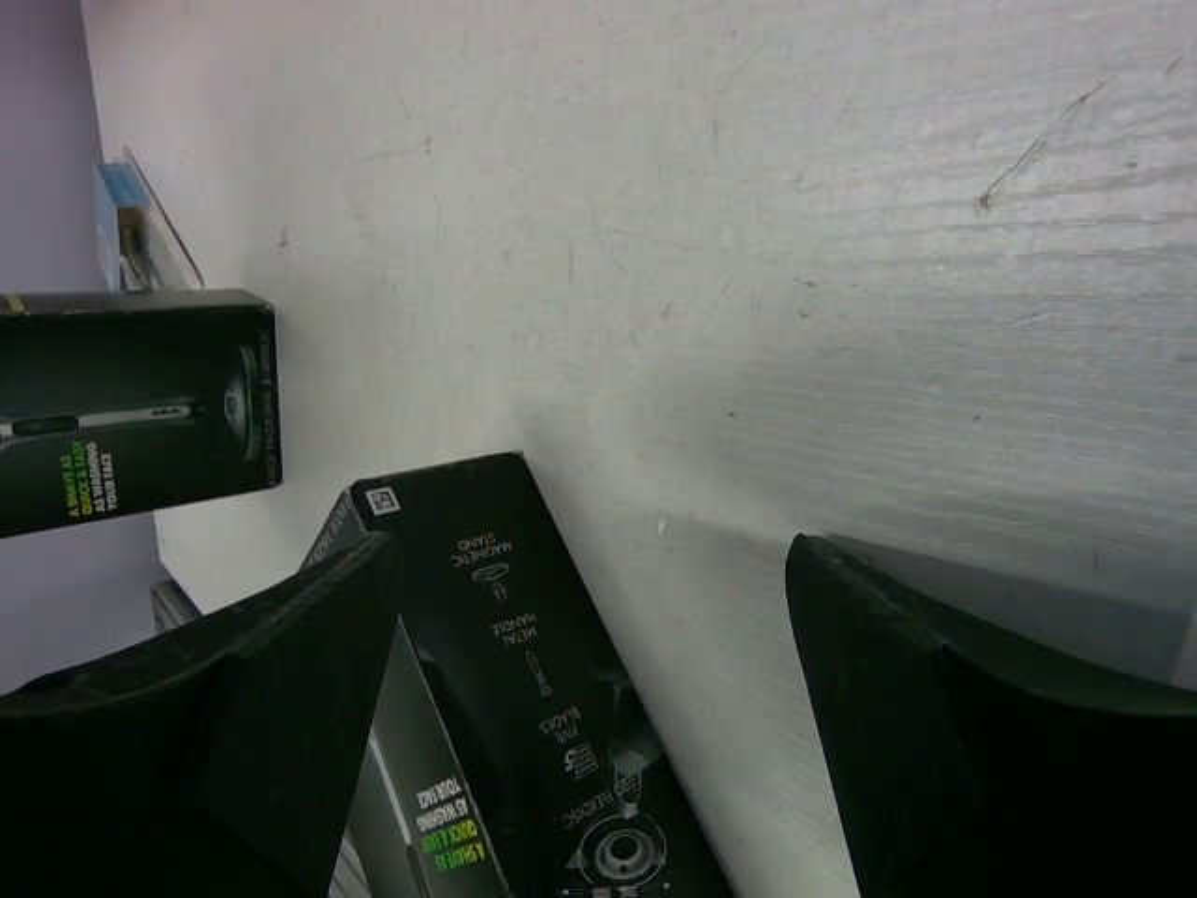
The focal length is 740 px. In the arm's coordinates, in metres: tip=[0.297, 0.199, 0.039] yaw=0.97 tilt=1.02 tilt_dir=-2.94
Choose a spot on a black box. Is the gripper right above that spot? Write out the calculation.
Black box: pixel (139, 401)
Spot straight below the gripper: (697, 505)
Error right in the picture ≈ -0.277 m
Error up in the picture ≈ -0.006 m (as if seen from straight overhead; perspective puts the point's pixel above the landing spot)
Picture right, in the arm's axes = (cos(yaw), sin(yaw)) = (cos(0.97), sin(0.97)) = (0.565, 0.825)
Picture up, in the arm's axes = (-sin(yaw), cos(yaw)) = (-0.825, 0.565)
Move = error right × picture right + error up × picture up = -0.277 × (0.565, 0.825) + (-0.006) × (-0.825, 0.565) = (-0.152, -0.232) m
Goal = tip + move = (0.297, 0.199) + (-0.152, -0.232) = (0.145, -0.033) m
Length of the move = √((-0.152)² + (-0.232)²) = 0.277 m
Lined up (within 0.02 m)? 0.277 ≥ 0.02, so no
